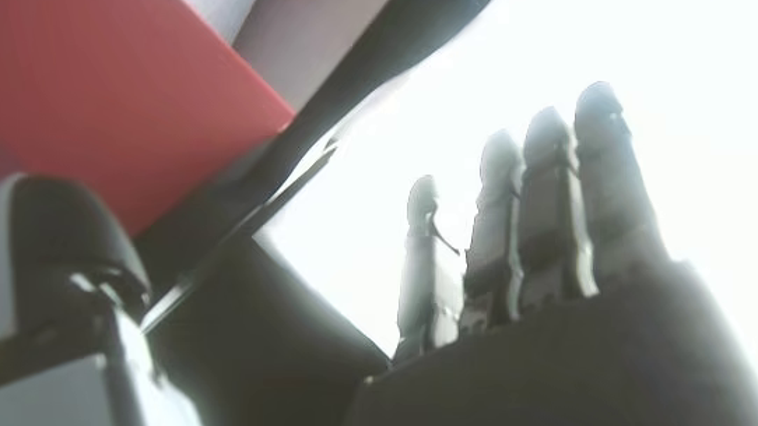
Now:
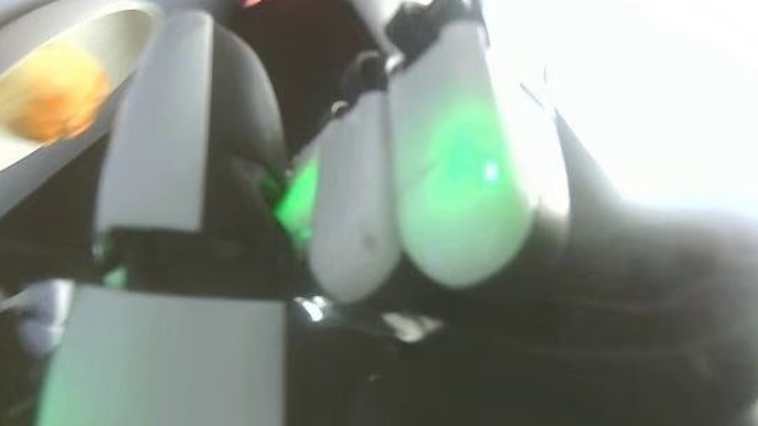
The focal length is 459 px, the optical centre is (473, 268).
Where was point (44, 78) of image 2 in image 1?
out of view
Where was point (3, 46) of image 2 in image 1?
out of view
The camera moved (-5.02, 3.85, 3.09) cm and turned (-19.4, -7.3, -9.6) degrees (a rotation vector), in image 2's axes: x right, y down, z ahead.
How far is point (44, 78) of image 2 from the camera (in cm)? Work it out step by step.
Match in image 1: out of view, so can't triangulate
Depth by eye ≈ 29.8 cm
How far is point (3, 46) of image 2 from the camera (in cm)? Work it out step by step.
Match in image 1: out of view, so can't triangulate
Depth by eye ≈ 25.5 cm
